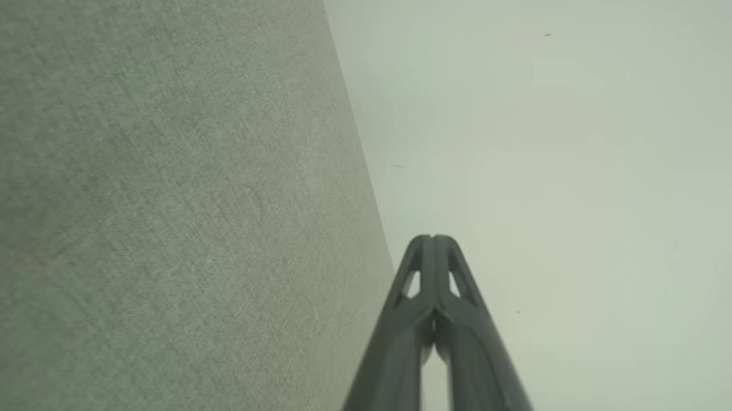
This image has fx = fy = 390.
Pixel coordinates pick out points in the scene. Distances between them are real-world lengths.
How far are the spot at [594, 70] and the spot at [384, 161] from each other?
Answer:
Approximately 32.3 cm.
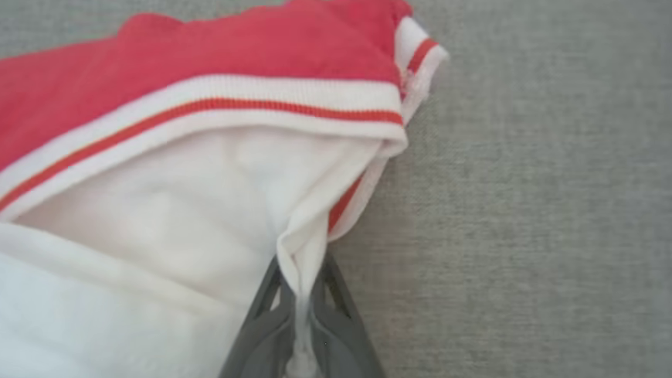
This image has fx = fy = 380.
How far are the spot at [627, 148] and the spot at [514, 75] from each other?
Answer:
Approximately 4.1 cm.
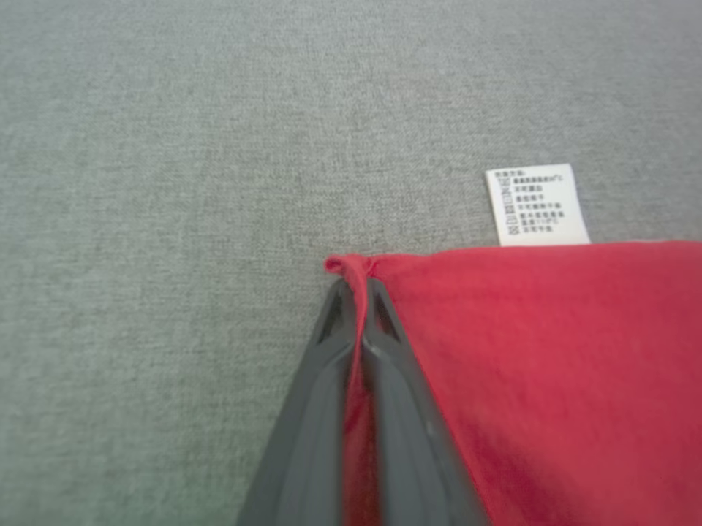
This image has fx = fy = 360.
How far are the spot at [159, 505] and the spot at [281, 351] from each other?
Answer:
Approximately 4.1 cm.
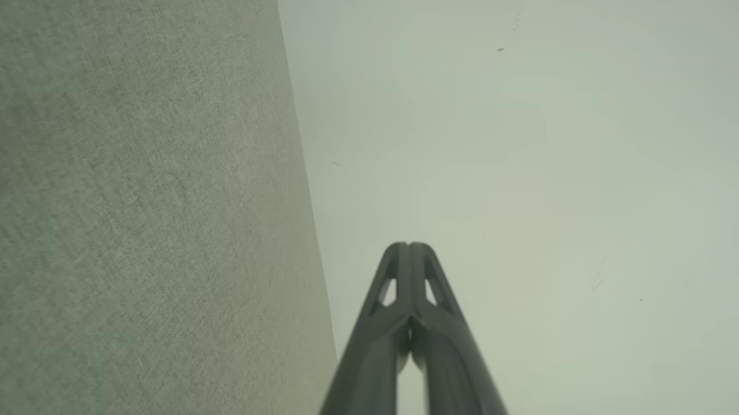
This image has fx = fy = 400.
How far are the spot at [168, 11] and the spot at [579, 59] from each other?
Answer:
Approximately 44.0 cm.
